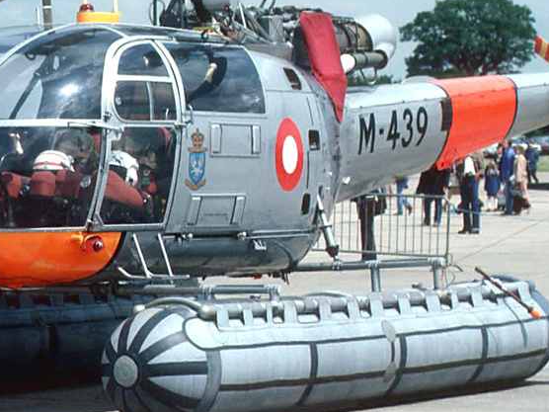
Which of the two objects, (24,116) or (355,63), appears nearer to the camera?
(24,116)

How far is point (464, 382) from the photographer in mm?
11007

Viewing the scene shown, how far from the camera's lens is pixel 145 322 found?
9244mm

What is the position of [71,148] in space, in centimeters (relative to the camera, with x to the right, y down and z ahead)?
(-119, -34, 944)

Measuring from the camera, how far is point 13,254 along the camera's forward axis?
9509 millimetres

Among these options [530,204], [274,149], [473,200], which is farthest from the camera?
[530,204]

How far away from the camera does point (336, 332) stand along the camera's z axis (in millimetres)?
9952

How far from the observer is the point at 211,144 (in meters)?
10.3

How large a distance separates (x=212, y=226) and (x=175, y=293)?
523 millimetres

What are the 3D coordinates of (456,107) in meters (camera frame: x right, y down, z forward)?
(1.51, -0.82, 13.48)

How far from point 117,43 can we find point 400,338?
259cm

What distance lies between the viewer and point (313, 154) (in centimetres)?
1138

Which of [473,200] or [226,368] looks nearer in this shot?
[226,368]

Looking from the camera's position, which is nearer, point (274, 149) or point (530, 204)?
point (274, 149)

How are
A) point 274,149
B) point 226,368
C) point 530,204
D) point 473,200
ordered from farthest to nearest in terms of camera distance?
point 530,204
point 473,200
point 274,149
point 226,368

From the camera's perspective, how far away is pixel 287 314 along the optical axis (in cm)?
984

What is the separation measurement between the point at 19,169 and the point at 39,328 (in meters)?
2.39

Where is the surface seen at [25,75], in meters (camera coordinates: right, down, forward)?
(-1.49, -0.78, 9.61)

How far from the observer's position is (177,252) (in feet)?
33.7

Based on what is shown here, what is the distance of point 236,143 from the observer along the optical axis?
10.5m

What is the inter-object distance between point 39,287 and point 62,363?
173 centimetres

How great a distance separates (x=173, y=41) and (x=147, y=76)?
583 millimetres

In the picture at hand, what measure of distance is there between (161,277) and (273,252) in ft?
4.10
